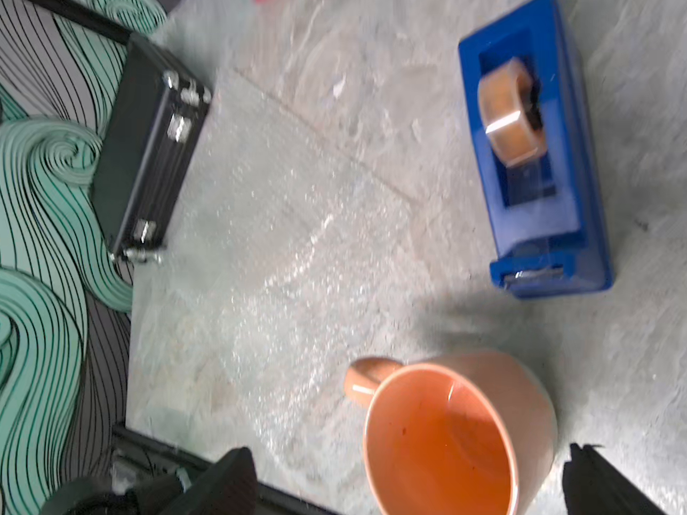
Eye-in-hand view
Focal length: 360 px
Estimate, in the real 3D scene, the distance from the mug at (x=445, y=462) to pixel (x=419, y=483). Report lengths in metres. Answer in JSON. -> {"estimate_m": 0.031}
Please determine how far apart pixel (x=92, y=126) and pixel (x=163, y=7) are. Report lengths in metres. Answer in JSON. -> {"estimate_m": 0.259}
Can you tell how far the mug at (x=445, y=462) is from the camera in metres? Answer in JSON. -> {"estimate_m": 0.231}
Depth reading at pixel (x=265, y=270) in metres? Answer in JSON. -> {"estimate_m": 0.446}
